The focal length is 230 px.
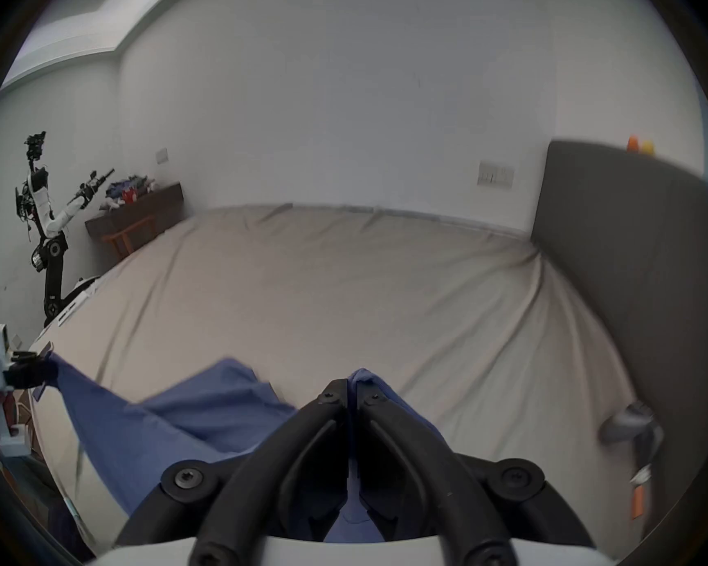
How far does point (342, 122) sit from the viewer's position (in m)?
0.919

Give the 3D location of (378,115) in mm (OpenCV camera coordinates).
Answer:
(114, -754, 868)

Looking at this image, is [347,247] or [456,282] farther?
[347,247]

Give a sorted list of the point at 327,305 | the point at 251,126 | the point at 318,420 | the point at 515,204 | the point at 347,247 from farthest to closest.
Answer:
the point at 251,126
the point at 515,204
the point at 347,247
the point at 327,305
the point at 318,420

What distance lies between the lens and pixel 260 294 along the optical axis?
0.581 metres

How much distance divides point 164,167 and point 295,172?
3.988ft

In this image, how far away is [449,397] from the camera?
0.340 metres

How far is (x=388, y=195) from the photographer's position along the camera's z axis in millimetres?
1074

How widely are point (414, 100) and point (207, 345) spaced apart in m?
1.161

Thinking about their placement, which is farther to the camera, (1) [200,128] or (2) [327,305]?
(1) [200,128]

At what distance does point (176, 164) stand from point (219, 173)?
18.64 inches

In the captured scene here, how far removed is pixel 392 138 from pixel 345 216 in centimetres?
43.1

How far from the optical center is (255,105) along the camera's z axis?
927mm

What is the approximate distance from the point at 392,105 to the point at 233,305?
1.012 metres

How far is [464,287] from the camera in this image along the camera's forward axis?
0.594 meters

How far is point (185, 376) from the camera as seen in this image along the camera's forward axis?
0.359 m

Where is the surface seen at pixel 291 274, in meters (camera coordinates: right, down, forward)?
(-0.183, -0.026, 0.659)

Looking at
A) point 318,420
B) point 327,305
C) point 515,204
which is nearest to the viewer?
point 318,420

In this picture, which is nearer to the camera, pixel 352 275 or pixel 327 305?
pixel 327 305

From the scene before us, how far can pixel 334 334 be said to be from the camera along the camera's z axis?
0.468m

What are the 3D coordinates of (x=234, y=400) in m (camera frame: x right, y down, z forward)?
(-0.197, 0.194, 0.318)

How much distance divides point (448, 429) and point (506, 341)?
251 millimetres

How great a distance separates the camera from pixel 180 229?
1.059m
